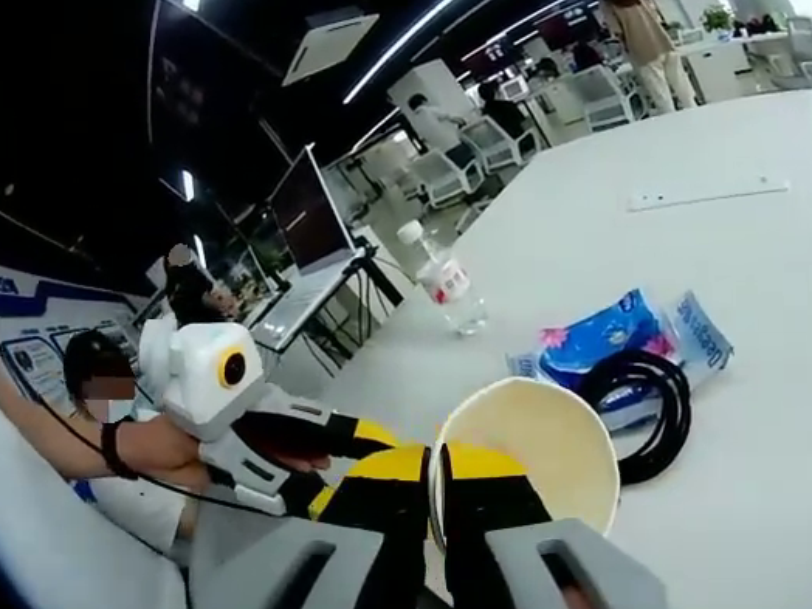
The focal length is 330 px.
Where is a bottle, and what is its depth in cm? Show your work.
Location: (439, 275)
Endpoints: (406, 225), (479, 329)
Size in pixels = √((479 − 406)² + (329 − 225)²) = 127 px
Real size ≈ 17.3 cm
Distance = focal length × real size ÷ size in pixels = 330 × 17.3 ÷ 127 = 45.0 cm
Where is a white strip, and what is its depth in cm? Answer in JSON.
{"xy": [419, 27], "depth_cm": 340.1}
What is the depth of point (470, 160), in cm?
306.6
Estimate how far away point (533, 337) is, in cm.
37.4
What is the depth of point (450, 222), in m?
3.81
